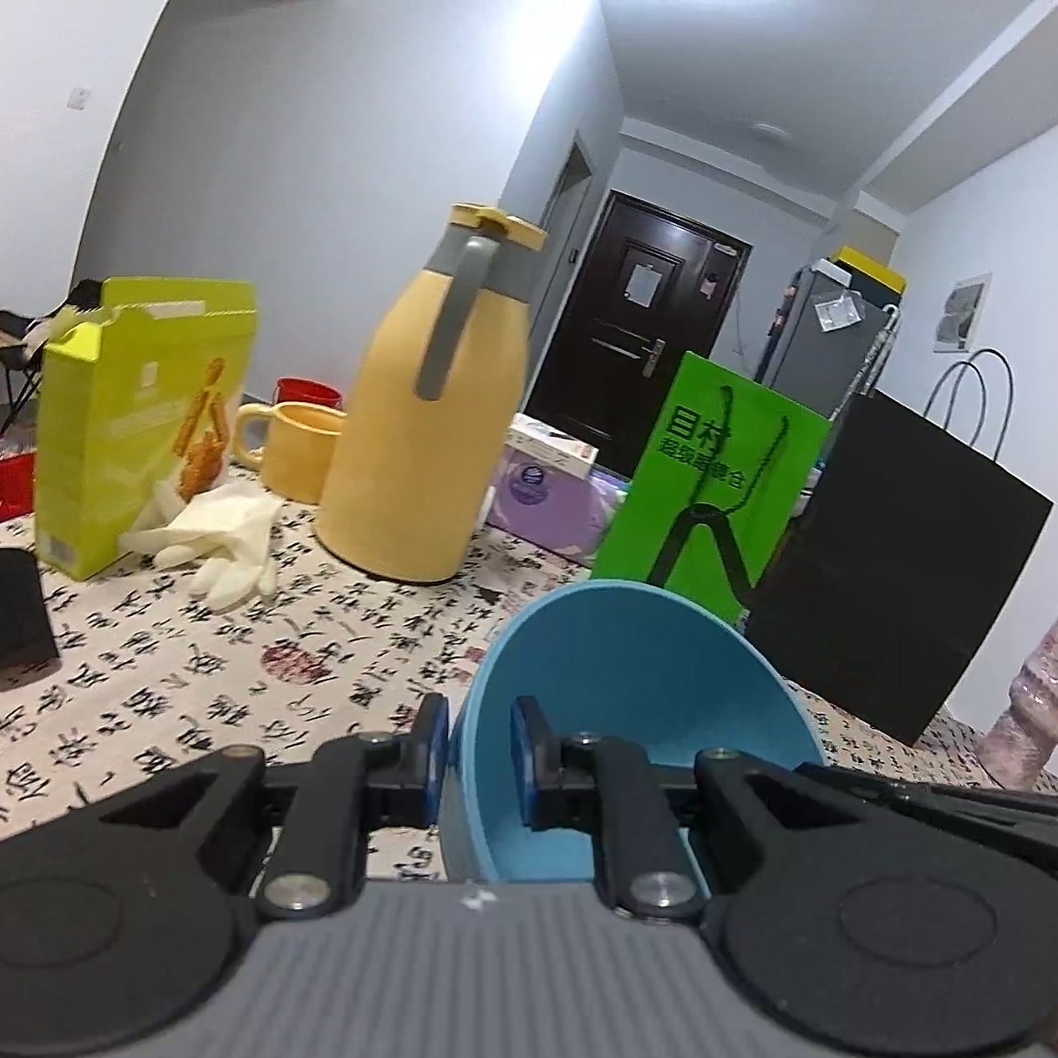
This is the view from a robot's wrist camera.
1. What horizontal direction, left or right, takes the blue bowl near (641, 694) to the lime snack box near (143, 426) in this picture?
Left.
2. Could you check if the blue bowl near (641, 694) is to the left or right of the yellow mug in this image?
Right.
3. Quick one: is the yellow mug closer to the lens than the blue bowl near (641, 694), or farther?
Farther.
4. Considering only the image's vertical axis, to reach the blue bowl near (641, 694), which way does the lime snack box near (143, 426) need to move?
Down.
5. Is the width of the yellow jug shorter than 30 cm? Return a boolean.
True
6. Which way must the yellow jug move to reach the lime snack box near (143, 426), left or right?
Left.
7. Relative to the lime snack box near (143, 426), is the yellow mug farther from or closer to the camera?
Farther.
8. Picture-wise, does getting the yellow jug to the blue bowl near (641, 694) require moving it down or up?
Down.
